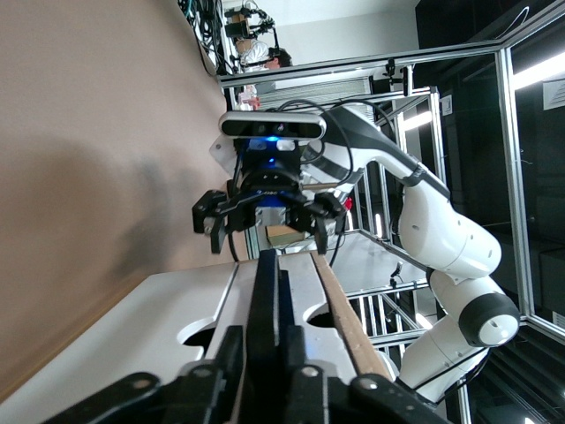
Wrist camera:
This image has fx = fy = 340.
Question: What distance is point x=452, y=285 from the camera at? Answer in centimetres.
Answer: 65.8 cm

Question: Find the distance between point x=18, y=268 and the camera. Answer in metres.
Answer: 0.219 m

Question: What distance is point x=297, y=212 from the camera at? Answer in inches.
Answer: 15.4 in

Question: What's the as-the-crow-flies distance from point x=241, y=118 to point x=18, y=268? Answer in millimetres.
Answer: 229 mm

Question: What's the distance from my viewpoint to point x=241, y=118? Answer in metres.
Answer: 0.354 m

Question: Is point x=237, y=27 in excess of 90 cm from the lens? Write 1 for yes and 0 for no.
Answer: 1

